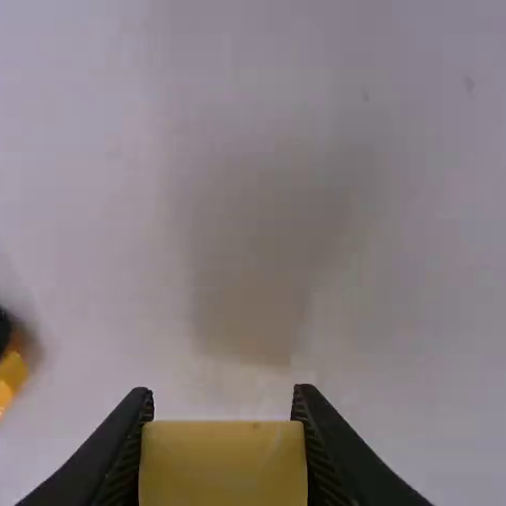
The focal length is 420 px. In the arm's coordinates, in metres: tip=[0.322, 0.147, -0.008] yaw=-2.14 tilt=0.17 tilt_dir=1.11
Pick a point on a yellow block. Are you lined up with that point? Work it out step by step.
Yellow block: pixel (224, 463)
Going straight down, the gripper lands at: (227, 409)
Gap right in the picture ≈ 0.002 m
Gap up in the picture ≈ 0.006 m (measured in the arm's xy plane; from this camera angle, the point appears below the landing spot)
Picture right, in the arm's axes = (cos(yaw), sin(yaw)) = (cos(-2.14), sin(-2.14)) = (-0.539, -0.842)
Picture up, in the arm's axes = (-sin(yaw), cos(yaw)) = (0.842, -0.539)
Move = gap right × picture right + gap up × picture up = 0.002 × (-0.539, -0.842) + 0.006 × (0.842, -0.539) = (0.004, -0.005) m
New position = tip + move = (0.322, 0.147) + (0.004, -0.005) = (0.326, 0.142) m
Length of the move = √(0.004² + (-0.005)²) = 0.006 m
Lined up (within 0.02 m)? 0.006 < 0.02, so yes
